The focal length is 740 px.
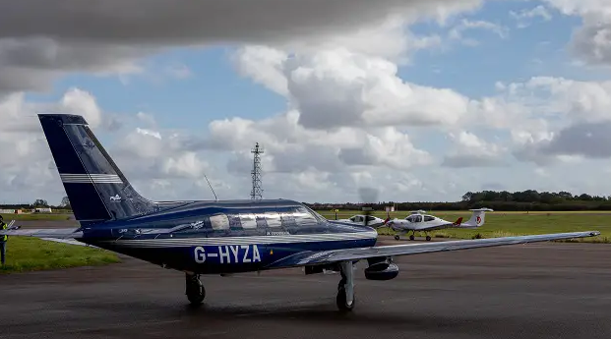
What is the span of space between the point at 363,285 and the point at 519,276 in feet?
24.3

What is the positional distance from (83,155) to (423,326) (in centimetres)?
961

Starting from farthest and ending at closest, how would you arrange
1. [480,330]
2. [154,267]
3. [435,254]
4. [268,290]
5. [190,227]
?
[435,254] > [154,267] > [268,290] > [190,227] > [480,330]

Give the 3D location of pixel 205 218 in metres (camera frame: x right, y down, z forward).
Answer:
(-2.50, 1.23, 18.49)

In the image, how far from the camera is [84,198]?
19.0 m

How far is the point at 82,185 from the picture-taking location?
1901cm

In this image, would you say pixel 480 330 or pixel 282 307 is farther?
pixel 282 307

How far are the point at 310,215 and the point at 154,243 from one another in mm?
4446

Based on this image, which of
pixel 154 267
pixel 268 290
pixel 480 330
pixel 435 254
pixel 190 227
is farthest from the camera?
pixel 435 254

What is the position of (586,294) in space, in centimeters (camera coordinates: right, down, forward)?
(859, 382, 2247)

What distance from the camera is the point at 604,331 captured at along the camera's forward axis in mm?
15151

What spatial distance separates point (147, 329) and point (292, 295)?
7460 millimetres

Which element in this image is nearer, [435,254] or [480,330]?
[480,330]

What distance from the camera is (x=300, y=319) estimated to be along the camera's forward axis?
17.1 meters

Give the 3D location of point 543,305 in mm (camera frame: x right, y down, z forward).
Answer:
(6395, 3648, 19785)

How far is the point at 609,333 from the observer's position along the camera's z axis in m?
14.9

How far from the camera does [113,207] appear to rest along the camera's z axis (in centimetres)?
1915

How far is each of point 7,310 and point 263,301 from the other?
21.9 ft

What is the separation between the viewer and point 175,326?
1608 centimetres

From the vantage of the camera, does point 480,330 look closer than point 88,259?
Yes

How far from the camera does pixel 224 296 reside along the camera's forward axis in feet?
72.8

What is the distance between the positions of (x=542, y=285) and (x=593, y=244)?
34.6 m

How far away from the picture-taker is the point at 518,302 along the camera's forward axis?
2054 cm
